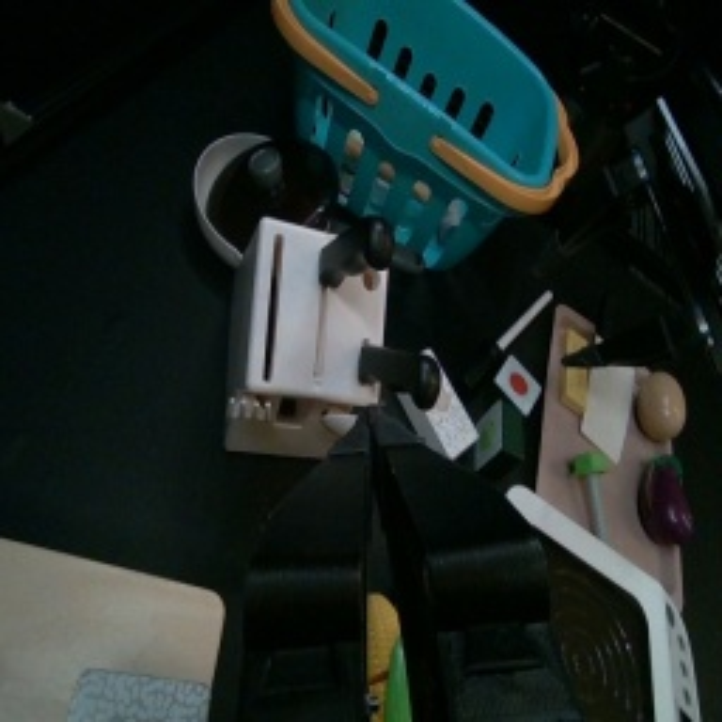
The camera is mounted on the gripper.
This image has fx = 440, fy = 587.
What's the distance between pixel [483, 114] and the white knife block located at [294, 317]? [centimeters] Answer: 28
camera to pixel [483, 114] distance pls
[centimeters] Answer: 42
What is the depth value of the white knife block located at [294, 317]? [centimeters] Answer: 25
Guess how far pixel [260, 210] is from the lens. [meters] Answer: 0.32
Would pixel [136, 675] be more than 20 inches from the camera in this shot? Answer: no
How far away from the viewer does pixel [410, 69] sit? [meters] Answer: 0.43
